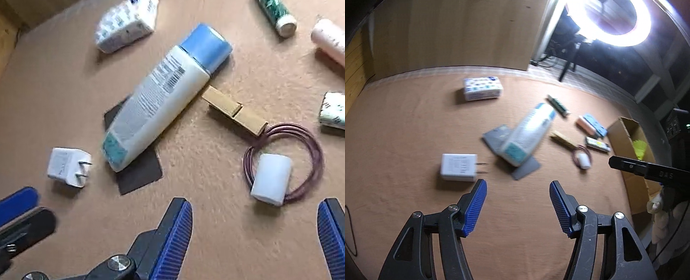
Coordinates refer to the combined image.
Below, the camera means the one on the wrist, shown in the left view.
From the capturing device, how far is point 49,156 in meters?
0.37

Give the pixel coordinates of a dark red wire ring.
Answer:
(319, 164)

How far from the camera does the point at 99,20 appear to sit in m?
0.42

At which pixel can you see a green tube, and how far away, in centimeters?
[273,7], 21.5 centimeters

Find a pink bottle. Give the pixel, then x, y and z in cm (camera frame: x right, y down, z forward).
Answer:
[343,52], at (10.6, -5.7, 16.4)

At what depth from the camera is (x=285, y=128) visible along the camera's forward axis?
0.19 meters

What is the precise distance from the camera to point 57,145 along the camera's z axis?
1.185 feet

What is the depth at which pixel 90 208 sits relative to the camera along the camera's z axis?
0.28 meters

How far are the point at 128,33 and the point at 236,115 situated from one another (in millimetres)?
180

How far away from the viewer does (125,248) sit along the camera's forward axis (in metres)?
0.24

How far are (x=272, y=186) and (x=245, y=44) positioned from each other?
12.4 cm

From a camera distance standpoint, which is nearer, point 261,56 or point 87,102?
point 261,56

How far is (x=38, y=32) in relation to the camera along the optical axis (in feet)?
1.92

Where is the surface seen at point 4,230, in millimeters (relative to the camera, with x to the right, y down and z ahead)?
(-110, 56, 167)

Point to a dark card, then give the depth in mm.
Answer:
[139,175], 259 mm

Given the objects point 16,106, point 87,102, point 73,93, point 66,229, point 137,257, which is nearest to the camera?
point 137,257

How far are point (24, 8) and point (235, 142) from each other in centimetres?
60.5

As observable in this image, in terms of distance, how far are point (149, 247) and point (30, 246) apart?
122 mm

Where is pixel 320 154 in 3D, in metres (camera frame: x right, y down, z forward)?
(0.089, 0.010, 0.170)

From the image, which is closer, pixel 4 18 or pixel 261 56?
pixel 261 56

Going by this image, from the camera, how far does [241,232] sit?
18.7 cm

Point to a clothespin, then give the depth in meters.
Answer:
(235,116), 0.205 meters
